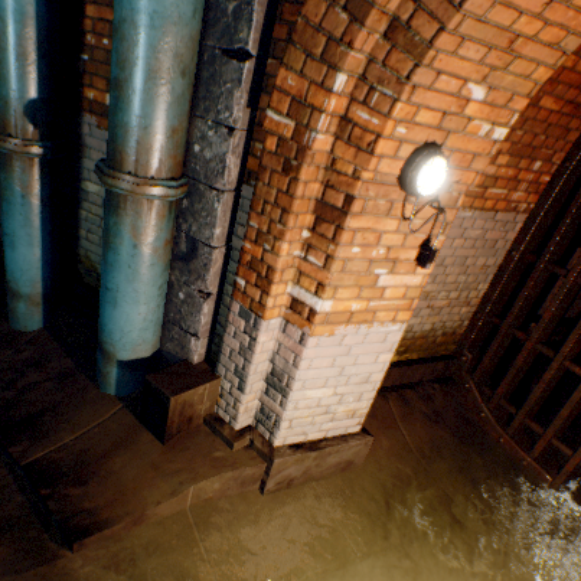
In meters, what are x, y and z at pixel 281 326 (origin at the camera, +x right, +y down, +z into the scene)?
(-0.07, 0.27, 3.27)

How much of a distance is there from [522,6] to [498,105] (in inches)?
21.0

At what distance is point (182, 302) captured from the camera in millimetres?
3542

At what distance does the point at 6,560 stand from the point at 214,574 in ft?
4.28

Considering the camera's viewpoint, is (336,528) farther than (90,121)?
No

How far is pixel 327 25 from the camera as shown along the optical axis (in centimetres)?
253

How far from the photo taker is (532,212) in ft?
15.8

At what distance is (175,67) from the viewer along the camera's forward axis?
2827mm

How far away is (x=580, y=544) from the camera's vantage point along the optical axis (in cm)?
426

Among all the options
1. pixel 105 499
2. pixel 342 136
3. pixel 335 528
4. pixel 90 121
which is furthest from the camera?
pixel 90 121

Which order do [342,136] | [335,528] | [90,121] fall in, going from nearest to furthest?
[342,136] → [335,528] → [90,121]

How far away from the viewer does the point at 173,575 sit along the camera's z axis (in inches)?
108

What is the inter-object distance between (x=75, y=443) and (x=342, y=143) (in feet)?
9.18

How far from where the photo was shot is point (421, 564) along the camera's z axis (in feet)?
11.7

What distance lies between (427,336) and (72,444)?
3.65 m

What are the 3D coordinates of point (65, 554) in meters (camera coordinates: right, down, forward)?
(-1.42, 1.67, 2.60)

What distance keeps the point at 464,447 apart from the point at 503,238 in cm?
212

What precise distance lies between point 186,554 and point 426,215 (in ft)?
8.96

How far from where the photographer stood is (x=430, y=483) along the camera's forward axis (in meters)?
4.23

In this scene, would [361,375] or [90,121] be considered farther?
[90,121]

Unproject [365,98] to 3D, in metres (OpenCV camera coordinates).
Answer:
(0.37, -0.97, 2.61)

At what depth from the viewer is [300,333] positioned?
316 centimetres
